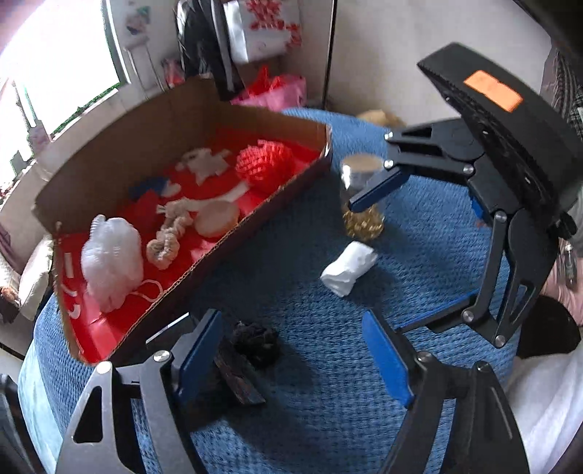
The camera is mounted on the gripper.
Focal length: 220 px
Distance, the spot at pixel (x=421, y=92) to the white soft roll at (x=348, y=268), in inches? Roughly is fine. Write 'can't see it' for anything that's not in the picture.
Straight-line distance, the spot at pixel (x=421, y=92) to the white soft roll at (x=348, y=268): 37 inches.
Which has the lower depth value, the spot at pixel (x=294, y=306) or the beige sponge? Write 'can't see it' for anything that's not in the picture.
Between the spot at pixel (x=294, y=306) and the beige sponge, the one that comes first in depth is the spot at pixel (x=294, y=306).
Does this frame include the blue knitted cover?
Yes.
Estimate depth: the spot at pixel (x=441, y=348). (Unit: inches) Roughly is fine.
From the lens, the spot at pixel (x=441, y=348) is about 6 inches away.
Give the pixel coordinates of the red-lined cardboard box. Write 'can't see it' for anything that's not in the picture.
(x=146, y=139)
